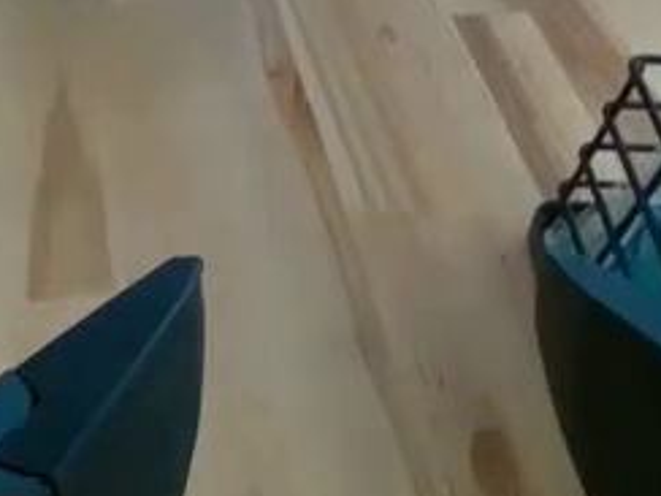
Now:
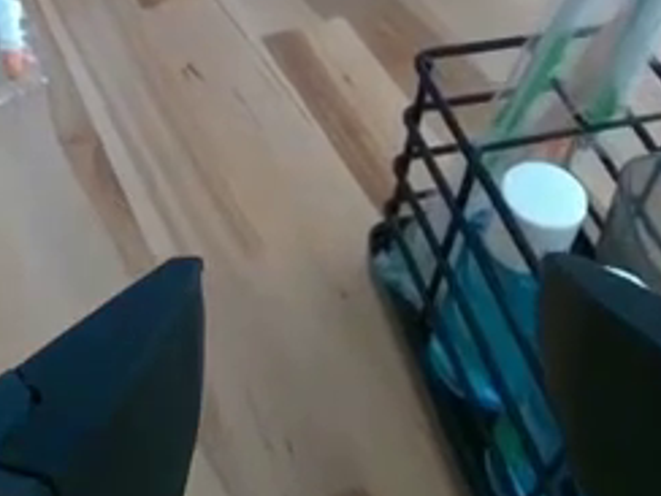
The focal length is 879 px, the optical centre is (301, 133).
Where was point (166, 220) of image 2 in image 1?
[354, 163]
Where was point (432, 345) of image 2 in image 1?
hidden
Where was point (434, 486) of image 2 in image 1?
[562, 437]
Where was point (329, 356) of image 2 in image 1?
[483, 308]
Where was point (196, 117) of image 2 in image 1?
[387, 77]
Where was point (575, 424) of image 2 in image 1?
on the gripper
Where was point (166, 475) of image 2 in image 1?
on the gripper
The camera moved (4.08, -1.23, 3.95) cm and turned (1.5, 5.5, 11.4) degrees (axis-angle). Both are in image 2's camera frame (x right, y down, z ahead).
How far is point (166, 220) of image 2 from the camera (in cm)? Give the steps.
Match in image 1: (354, 163)
Lens distortion: small
With the camera's turn undone = (354, 163) rotated by (-1.5, -5.5, -11.4) degrees = (277, 183)
Disparity in x = 277 − 166 = 111 px
Pixels from centre = 277 − 301 = -24 px
Depth = (focal length × move right − pixels from centre × move ahead) ÷ disparity = (879 × 4.08 − (-24) × 3.95) ÷ 111 = (3586.32 − (-94.8)) ÷ 111 = 3681.12 ÷ 111 = 33.2 cm
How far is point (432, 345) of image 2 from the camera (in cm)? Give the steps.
Match in image 1: hidden, so can't triangulate
Depth ≈ 28.9 cm
